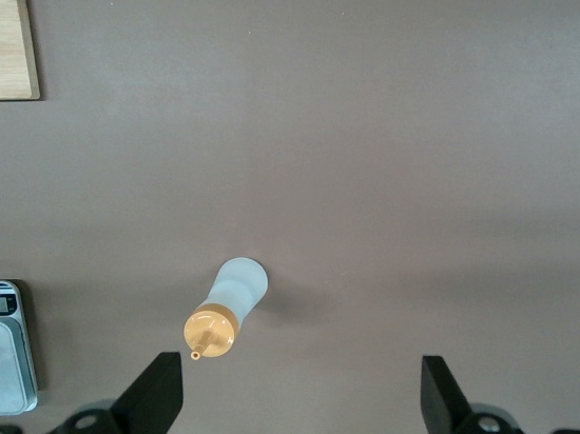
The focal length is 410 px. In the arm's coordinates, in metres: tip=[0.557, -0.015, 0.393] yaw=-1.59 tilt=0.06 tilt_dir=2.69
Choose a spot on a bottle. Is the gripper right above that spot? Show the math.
Bottle: at (213, 327)
Going straight down, the gripper lands at: (328, 208)
Gap right in the image: about -0.115 m
Gap up in the image: about -0.096 m
Image right, in the arm's axes = (cos(yaw), sin(yaw)) = (cos(-1.59), sin(-1.59)) = (-0.019, -1.000)
Image up, in the arm's axes = (-sin(yaw), cos(yaw)) = (1.000, -0.019)
Move = gap right * image right + gap up * image up = -0.115 * (-0.019, -1.000) + (-0.096) * (1.000, -0.019) = (-0.094, 0.117) m
Goal = tip + move = (0.557, -0.015) + (-0.094, 0.117) = (0.463, 0.102) m
Distance to move = sqrt((-0.094)^2 + 0.117^2) = 0.150 m
Lined up (within 0.02 m)? 0.150 >= 0.02, so no
